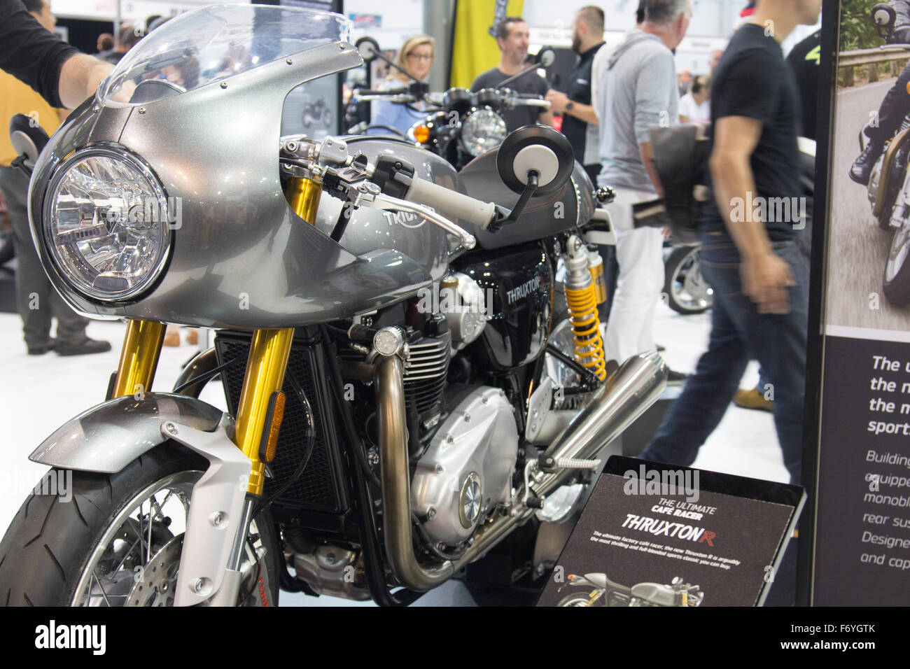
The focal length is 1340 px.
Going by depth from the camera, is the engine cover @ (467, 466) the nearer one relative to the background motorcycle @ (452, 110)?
yep

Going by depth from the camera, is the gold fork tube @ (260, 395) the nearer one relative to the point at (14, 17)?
yep

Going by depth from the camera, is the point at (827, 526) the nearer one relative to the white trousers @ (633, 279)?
yep

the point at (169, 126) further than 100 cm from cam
yep

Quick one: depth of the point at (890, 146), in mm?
The point at (890, 146) sits about 2309 mm away.

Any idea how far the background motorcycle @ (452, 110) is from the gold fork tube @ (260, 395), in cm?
~298.3 cm

